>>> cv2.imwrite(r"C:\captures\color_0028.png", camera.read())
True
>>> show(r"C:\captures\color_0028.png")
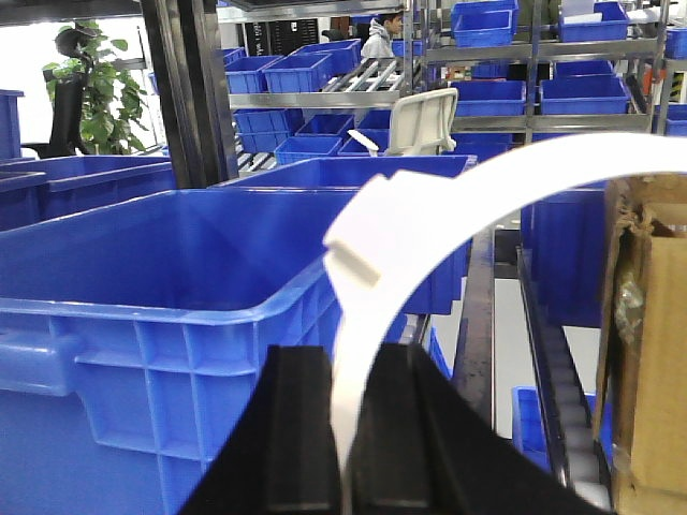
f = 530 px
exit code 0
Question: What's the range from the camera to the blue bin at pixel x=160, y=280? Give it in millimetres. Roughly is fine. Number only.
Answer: 667

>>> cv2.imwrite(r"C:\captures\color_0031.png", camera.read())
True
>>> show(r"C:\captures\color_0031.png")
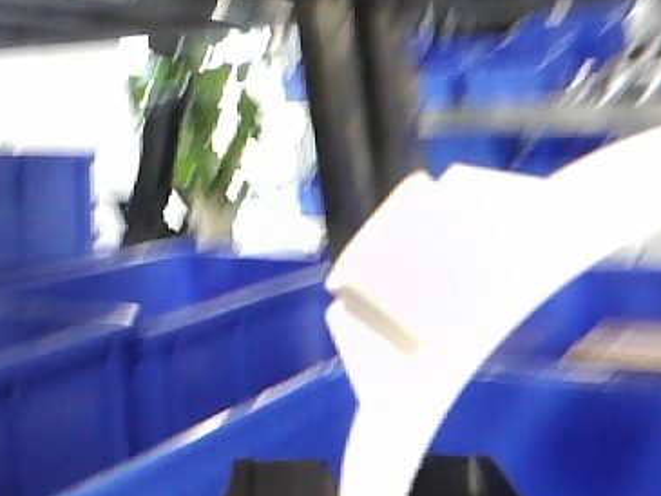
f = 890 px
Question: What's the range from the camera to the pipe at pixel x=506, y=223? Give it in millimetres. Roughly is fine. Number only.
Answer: 101

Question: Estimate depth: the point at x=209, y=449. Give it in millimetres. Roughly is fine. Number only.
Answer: 530

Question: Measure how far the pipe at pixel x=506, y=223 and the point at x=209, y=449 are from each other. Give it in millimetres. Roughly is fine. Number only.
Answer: 456

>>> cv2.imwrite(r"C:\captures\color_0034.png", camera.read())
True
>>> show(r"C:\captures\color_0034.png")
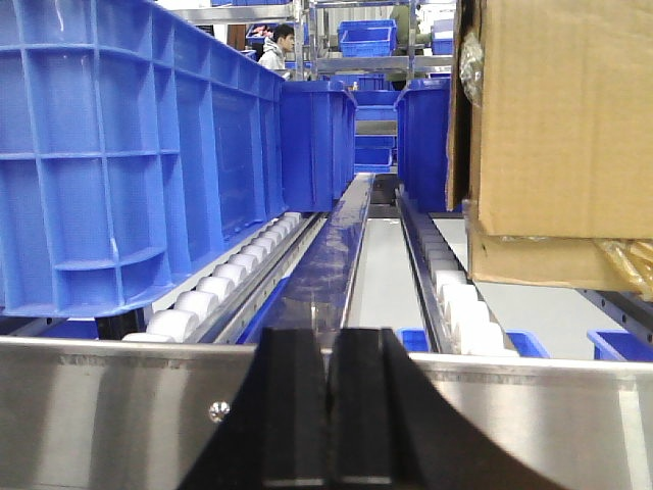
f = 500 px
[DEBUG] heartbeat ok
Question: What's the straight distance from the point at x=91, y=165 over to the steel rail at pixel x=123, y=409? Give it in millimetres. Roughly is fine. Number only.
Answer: 117

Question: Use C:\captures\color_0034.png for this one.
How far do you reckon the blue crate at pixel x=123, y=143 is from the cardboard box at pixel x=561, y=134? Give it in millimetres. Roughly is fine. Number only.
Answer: 256

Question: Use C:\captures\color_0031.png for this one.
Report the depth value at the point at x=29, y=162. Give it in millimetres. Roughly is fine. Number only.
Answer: 1281

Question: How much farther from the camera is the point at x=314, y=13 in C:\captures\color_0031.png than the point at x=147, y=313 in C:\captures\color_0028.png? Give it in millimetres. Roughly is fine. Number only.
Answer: 624

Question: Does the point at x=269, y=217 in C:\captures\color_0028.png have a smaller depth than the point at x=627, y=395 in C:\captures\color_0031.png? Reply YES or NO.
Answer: NO

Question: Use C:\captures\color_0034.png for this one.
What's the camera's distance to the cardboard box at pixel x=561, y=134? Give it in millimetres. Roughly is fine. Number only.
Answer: 313

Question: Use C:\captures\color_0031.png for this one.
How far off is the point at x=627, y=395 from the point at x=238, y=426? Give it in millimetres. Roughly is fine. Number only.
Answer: 249

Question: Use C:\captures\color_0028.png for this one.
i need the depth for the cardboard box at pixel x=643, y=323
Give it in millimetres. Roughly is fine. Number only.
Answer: 313

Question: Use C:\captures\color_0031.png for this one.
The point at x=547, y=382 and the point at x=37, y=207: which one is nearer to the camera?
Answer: point at x=547, y=382

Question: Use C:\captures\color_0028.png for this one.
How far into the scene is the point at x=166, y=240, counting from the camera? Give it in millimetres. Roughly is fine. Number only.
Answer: 678

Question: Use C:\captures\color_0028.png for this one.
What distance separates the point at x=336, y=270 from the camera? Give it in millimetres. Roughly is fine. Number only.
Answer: 114

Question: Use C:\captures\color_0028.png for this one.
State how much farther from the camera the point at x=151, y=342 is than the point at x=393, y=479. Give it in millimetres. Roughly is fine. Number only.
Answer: 187

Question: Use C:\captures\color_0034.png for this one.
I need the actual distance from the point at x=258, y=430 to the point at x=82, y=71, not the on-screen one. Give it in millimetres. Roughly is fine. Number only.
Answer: 219

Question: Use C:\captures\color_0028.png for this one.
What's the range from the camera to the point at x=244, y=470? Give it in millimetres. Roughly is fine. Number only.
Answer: 77

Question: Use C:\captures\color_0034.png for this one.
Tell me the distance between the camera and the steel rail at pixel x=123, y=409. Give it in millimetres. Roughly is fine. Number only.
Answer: 208

